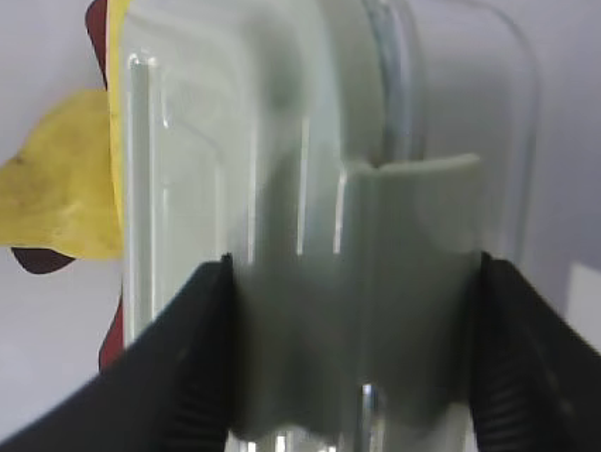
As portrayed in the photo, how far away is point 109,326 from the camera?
1.172ft

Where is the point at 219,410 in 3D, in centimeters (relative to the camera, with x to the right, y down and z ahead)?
(-1.1, 2.5, 10.1)

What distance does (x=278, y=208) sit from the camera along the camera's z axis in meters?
0.10

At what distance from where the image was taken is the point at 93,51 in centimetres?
33.9

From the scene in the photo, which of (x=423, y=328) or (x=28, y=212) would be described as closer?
(x=423, y=328)

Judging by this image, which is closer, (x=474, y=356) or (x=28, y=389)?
(x=474, y=356)

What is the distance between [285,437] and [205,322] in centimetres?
2.5

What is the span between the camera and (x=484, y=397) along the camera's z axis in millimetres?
105

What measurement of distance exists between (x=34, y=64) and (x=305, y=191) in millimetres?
273

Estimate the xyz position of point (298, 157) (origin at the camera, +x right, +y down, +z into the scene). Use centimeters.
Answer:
(0.0, -0.9, 9.4)

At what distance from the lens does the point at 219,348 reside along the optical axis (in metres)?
0.10

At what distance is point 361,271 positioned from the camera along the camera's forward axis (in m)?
0.09

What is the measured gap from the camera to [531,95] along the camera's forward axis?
0.429 ft

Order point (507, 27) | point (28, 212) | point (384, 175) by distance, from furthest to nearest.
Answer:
point (28, 212)
point (507, 27)
point (384, 175)

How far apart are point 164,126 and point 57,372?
0.25 metres

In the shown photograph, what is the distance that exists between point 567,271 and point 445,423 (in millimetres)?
43

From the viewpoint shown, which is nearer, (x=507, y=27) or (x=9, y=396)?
(x=507, y=27)

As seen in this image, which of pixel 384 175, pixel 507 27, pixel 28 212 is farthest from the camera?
pixel 28 212

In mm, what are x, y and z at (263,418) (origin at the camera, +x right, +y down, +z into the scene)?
(-6, 29, 111)

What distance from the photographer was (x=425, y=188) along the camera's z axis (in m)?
0.09

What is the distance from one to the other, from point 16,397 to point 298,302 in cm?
28.9

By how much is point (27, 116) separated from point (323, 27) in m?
0.27

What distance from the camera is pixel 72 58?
334 mm
